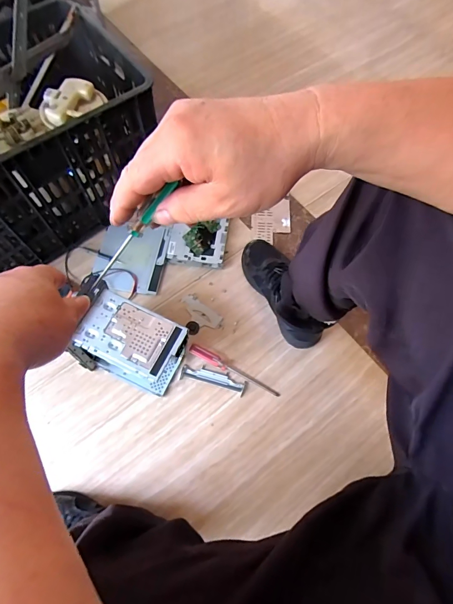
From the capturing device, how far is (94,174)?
28.23 inches

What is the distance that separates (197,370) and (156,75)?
927mm

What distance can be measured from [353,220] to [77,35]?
2.504ft

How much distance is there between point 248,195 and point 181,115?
5.8 centimetres

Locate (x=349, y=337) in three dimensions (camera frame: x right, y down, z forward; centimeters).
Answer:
(26.6, 7.7, 75.4)

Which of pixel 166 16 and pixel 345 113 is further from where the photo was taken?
pixel 166 16

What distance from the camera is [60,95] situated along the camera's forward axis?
2.074 ft

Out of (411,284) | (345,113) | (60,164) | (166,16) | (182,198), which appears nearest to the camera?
(345,113)

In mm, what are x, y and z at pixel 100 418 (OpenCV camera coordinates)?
(-249, 230, 689)

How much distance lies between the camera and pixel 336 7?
1148 mm

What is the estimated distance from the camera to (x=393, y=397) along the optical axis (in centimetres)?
44.6

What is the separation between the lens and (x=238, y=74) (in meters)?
1.113

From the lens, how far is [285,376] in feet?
2.349

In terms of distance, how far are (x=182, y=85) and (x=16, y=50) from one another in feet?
1.748

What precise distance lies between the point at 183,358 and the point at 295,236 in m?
0.388

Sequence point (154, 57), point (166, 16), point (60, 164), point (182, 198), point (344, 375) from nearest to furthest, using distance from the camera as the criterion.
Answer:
point (182, 198) < point (60, 164) < point (344, 375) < point (154, 57) < point (166, 16)

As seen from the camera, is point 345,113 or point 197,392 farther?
point 197,392

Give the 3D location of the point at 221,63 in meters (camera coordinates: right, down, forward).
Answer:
(-0.015, -0.757, 1.106)

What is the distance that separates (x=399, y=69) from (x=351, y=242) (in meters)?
1.158

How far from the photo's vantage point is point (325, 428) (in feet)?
2.200

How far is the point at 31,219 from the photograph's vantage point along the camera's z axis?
704mm

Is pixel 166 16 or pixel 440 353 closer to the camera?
pixel 440 353

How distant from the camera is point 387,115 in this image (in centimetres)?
20.1
